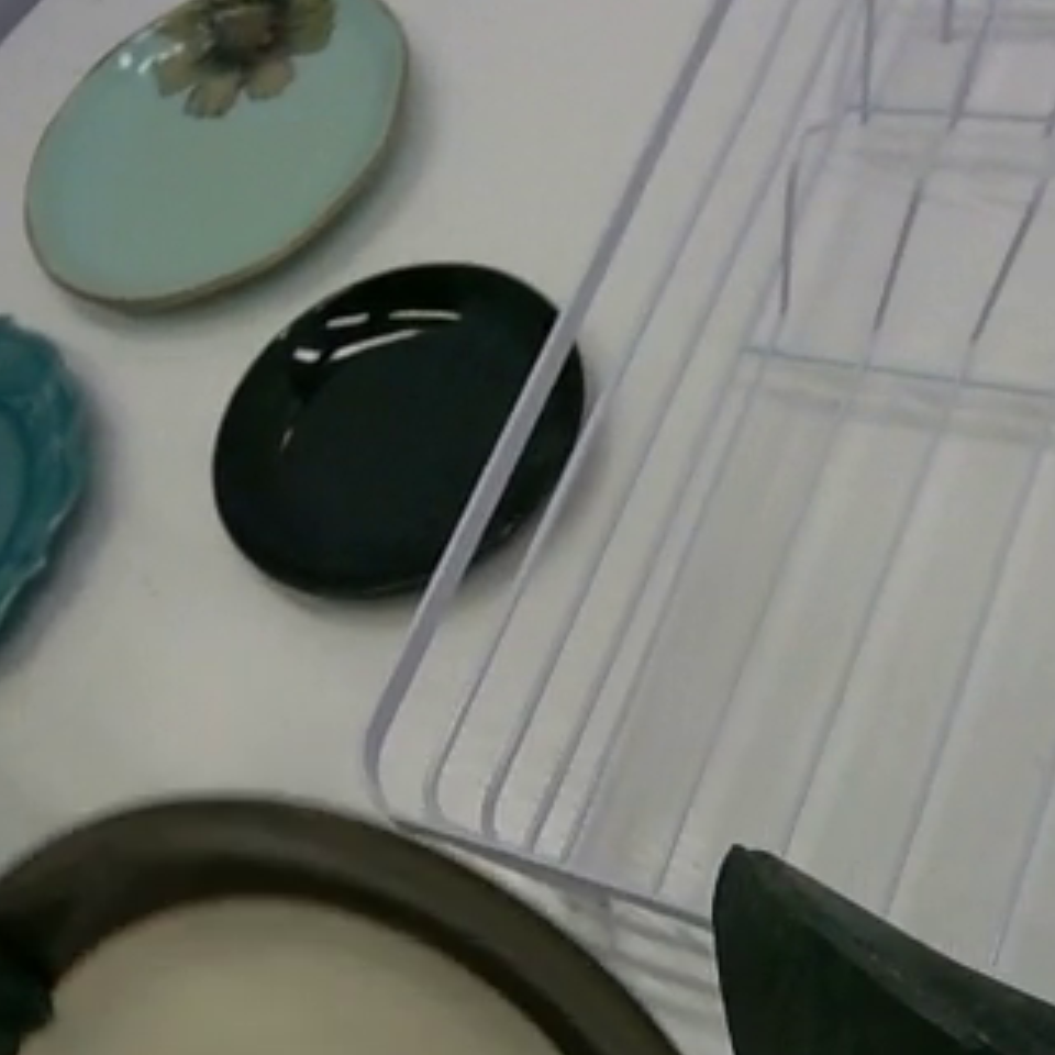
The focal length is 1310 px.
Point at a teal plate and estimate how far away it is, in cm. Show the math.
Position in the image: (225, 133)
Edges: (38, 260), (395, 22)
Size in the image = sqrt((395 - 38)^2 + (260 - 22)^2) = 429 px
Physical size: about 19.7 cm
Depth = focal length * physical size / size in the image = 1310 * 19.7 / 429 = 60.2 cm
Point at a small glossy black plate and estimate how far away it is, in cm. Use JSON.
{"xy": [364, 420], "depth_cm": 51.5}
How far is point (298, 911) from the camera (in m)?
0.30
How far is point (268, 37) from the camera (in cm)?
62.9
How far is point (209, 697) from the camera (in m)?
0.49
